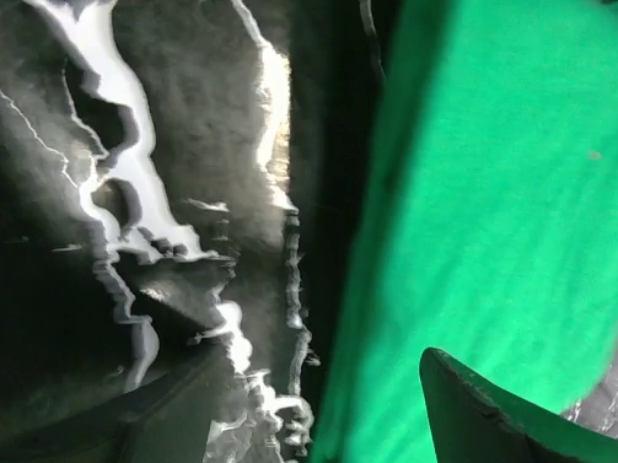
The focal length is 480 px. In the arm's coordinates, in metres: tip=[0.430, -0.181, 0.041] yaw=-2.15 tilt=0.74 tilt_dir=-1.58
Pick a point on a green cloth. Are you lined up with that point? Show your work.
Green cloth: at (547, 138)
Where the gripper would land if lowered straight down: (281, 330)
Error right in the picture ≈ 0.088 m
Error up in the picture ≈ 0.060 m
Picture right, in the arm's axes = (cos(yaw), sin(yaw)) = (cos(-2.15), sin(-2.15)) = (-0.547, -0.837)
Picture up, in the arm's axes = (-sin(yaw), cos(yaw)) = (0.837, -0.547)
Move = error right * picture right + error up * picture up = 0.088 * (-0.547, -0.837) + 0.060 * (0.837, -0.547) = (0.002, -0.106) m
New position = tip + move = (0.430, -0.181) + (0.002, -0.106) = (0.432, -0.287) m
Distance to move = sqrt(0.002^2 + (-0.106)^2) = 0.106 m
Lined up (within 0.02 m)? 0.106 >= 0.02, so no
